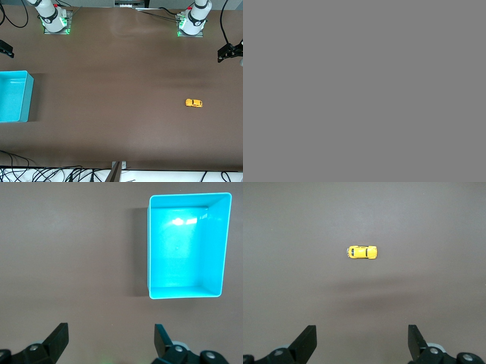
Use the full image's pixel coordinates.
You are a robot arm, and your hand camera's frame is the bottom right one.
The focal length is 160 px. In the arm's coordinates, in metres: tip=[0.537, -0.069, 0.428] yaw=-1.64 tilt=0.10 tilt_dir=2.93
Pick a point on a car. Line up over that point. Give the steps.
Car: at (362, 252)
Where the gripper would land: (371, 264)
Gap right in the image ~ -0.032 m
Gap up in the image ~ 0.053 m
Image right, in the arm's axes = (cos(yaw), sin(yaw)) = (cos(-1.64), sin(-1.64)) = (-0.069, -0.998)
Image up, in the arm's axes = (-sin(yaw), cos(yaw)) = (0.998, -0.069)
Move = gap right * image right + gap up * image up = -0.032 * (-0.069, -0.998) + 0.053 * (0.998, -0.069) = (0.055, 0.028) m
New position = tip + move = (0.537, -0.069) + (0.055, 0.028) = (0.592, -0.041) m
Distance to move = sqrt(0.055**2 + 0.028**2) = 0.062 m
Already lined up (within 0.02 m)? 0.062 >= 0.02, so no
